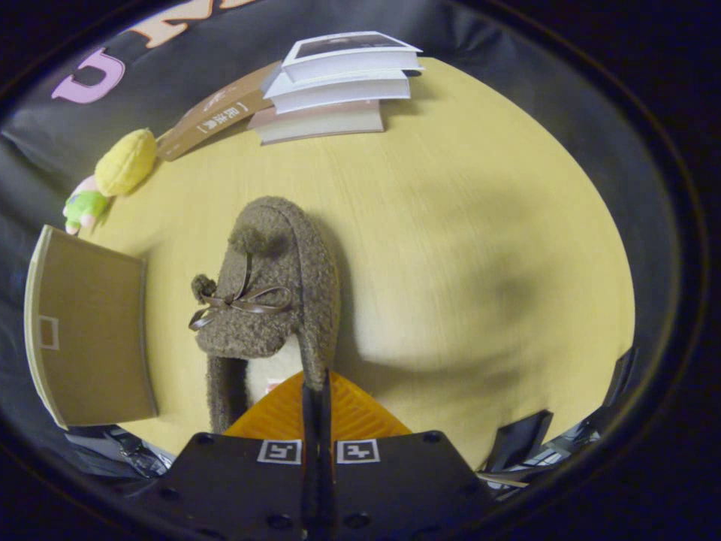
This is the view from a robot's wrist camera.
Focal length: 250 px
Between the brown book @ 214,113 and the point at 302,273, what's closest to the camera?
The point at 302,273
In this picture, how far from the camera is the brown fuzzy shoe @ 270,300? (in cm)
Roughly 12.8 cm
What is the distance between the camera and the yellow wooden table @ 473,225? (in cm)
Roughly 20.0 cm
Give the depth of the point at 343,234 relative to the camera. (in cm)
Roughly 21.6 cm
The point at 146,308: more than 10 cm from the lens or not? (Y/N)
Y
